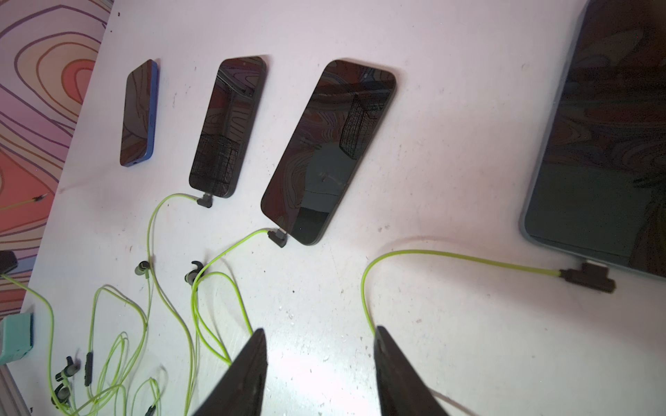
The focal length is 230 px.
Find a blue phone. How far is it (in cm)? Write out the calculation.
Position in the image: (137, 140)
Opposite edges: (135, 163), (144, 62)
Apparent span = sqrt((144 - 135)^2 + (163 - 62)^2) = 101 px
True span: about 15.4 cm
Distance = focal length * true span / apparent span = 230 * 15.4 / 101 = 35.1 cm
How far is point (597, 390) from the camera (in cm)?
12.1
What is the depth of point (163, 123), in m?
0.33
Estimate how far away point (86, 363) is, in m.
0.31
